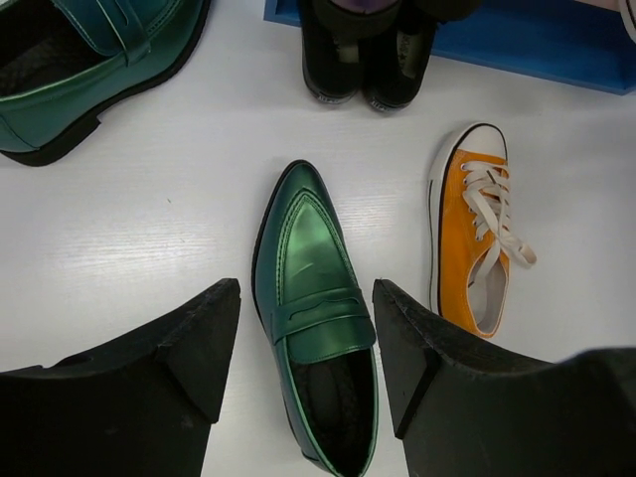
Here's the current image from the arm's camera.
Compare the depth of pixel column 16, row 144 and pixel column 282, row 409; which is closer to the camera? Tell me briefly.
Pixel column 16, row 144, by the look of it.

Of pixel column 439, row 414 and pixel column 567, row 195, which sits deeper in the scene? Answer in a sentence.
That would be pixel column 567, row 195.

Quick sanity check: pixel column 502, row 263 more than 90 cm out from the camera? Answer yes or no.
no

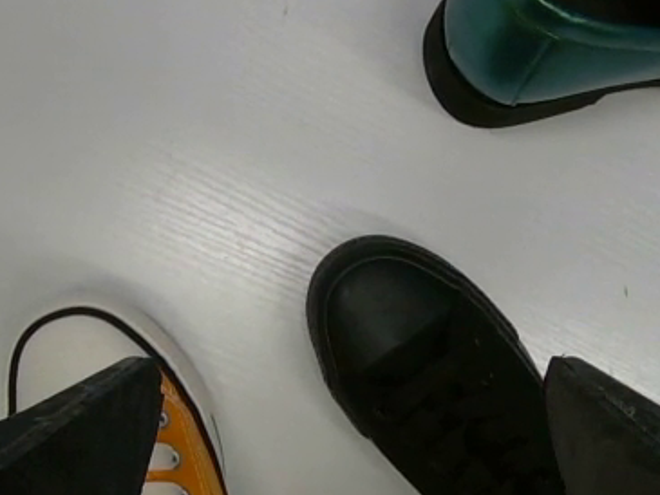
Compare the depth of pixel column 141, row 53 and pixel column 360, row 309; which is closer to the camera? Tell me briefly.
Pixel column 360, row 309, by the look of it.

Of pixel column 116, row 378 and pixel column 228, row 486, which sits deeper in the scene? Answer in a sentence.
That would be pixel column 228, row 486.

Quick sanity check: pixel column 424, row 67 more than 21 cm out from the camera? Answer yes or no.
yes

